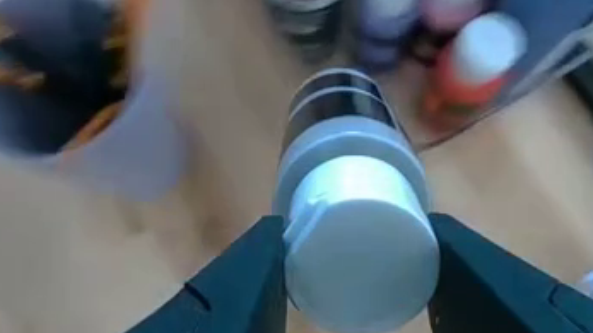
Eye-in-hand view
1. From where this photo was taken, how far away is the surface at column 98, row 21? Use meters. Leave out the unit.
0.23
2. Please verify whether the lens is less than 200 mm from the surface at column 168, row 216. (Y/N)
N
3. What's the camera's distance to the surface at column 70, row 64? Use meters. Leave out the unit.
0.25
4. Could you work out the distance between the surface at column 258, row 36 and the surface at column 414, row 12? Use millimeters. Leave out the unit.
121
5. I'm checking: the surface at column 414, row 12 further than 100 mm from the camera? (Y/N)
Y
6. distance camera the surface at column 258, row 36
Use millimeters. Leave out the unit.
364
